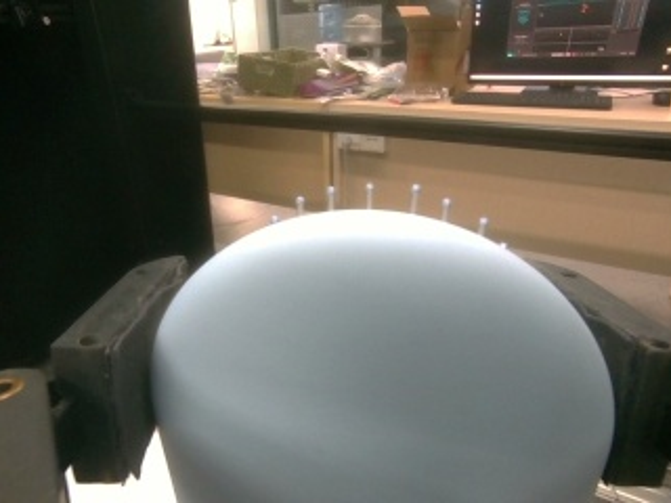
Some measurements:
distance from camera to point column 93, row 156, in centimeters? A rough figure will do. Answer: Around 125 centimeters.
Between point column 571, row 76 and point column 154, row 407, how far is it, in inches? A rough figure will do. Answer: Around 71 inches.
